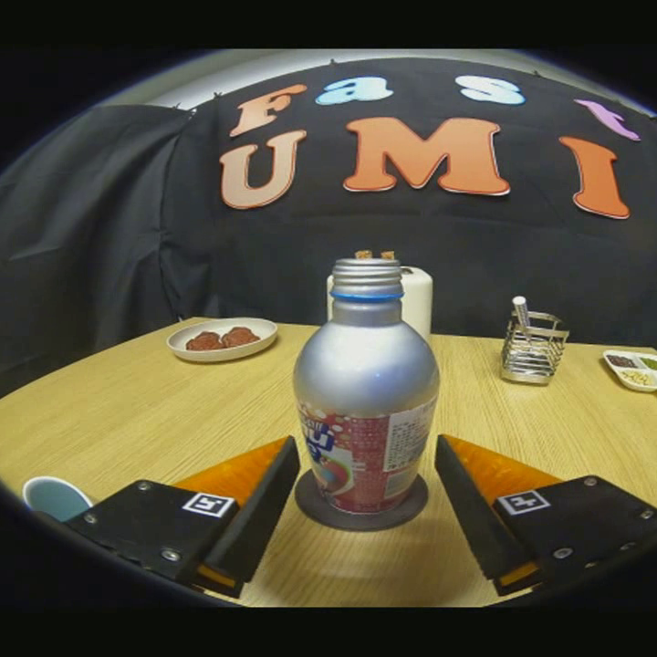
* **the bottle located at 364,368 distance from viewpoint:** 4 inches
